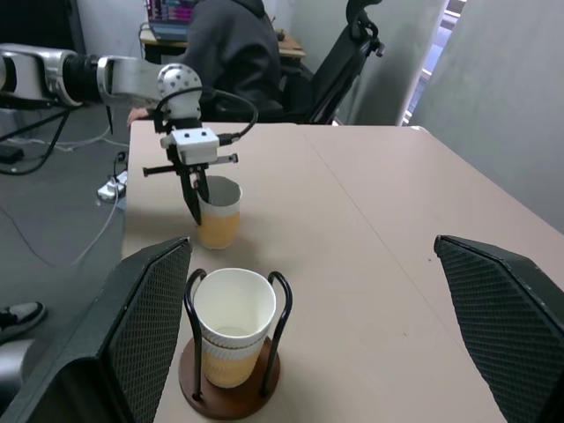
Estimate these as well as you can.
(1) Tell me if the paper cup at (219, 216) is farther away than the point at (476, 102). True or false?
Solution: false
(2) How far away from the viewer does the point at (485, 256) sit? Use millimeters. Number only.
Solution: 82
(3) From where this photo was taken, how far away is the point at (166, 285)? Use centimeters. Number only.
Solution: 8.4
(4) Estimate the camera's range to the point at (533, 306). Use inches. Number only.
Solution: 2.6
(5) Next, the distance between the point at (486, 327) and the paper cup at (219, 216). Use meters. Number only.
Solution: 0.397
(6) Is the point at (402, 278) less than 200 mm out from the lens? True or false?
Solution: false
